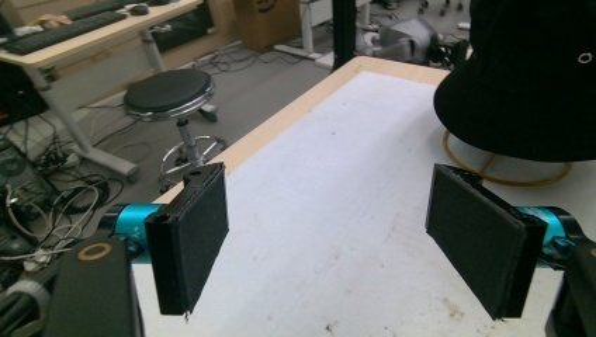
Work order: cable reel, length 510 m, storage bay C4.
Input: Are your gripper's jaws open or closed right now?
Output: Your gripper's jaws are open, with a wide gap between them.
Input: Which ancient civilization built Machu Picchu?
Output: The Inca
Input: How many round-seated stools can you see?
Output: There is one round-seated stool.
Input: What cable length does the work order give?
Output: 510 m
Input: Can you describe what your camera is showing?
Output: The view shows two dark gripper pads over a white-topped table with a black hat on a thin stand, and a stool, another desk and tangled cables in the background.
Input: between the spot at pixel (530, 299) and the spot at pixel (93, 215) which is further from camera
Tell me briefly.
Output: Looks like the spot at pixel (93, 215).
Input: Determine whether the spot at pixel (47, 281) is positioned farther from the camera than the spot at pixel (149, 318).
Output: no
